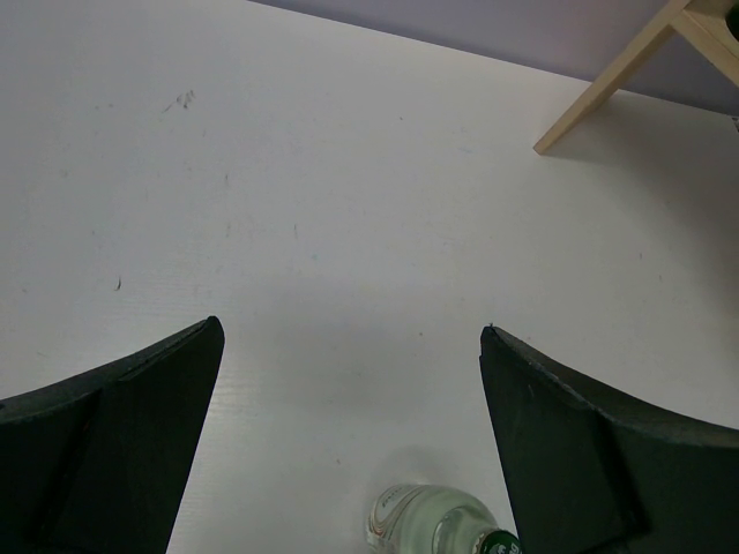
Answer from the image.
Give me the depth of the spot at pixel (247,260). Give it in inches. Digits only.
16.8
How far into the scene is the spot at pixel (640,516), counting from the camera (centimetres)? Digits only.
6.3
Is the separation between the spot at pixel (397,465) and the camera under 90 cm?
Yes.
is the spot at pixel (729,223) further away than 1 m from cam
No.
